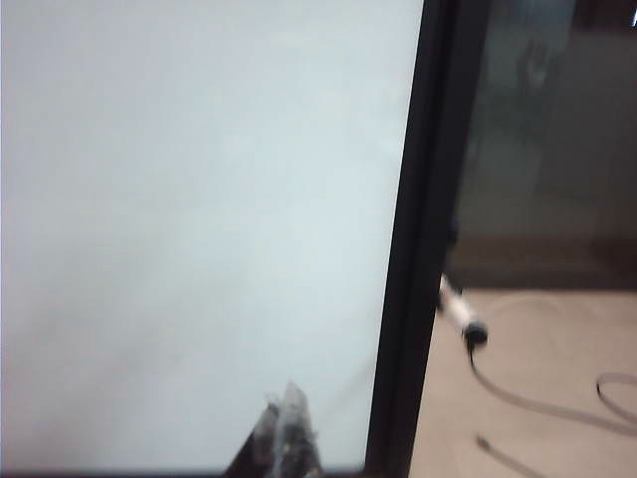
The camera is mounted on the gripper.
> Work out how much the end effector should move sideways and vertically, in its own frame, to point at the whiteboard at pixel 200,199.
7.8 centimeters left, then 5.5 centimeters down
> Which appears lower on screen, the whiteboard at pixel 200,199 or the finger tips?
the finger tips
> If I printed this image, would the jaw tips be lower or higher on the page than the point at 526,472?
higher
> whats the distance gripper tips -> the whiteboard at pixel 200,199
around 22.9 centimeters
